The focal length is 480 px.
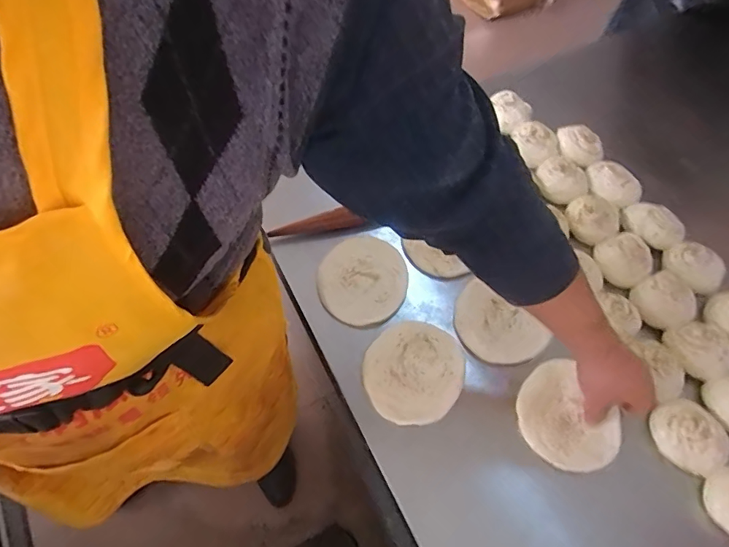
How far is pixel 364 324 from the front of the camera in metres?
0.646

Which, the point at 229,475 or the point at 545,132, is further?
the point at 545,132

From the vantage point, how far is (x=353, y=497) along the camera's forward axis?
114.1cm

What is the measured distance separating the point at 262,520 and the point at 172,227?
3.888 ft

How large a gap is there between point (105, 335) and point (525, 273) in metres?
0.348

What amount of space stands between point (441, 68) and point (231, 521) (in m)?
1.272

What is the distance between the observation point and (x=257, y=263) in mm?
481

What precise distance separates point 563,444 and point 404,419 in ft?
0.621

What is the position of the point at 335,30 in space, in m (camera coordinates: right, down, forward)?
(-0.012, -0.096, 0.190)

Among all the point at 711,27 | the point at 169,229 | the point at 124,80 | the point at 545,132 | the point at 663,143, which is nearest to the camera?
the point at 124,80

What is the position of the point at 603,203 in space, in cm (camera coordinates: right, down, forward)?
(36.2, -10.5, 72.4)

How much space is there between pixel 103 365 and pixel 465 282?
485 millimetres

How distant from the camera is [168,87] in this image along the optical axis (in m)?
0.184

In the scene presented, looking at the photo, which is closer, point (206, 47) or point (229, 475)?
point (206, 47)

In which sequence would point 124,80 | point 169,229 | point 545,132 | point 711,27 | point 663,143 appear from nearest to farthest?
1. point 124,80
2. point 169,229
3. point 545,132
4. point 711,27
5. point 663,143

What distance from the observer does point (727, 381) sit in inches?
22.53

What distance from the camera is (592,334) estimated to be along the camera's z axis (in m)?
0.489

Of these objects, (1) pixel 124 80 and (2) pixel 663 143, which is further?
(2) pixel 663 143

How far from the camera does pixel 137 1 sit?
0.529ft

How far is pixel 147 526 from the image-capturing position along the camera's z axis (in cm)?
118.0

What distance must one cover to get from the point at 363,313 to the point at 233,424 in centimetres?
21.9

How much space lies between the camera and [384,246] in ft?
2.265

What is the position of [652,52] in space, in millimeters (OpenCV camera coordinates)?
(820, -631, 1373)
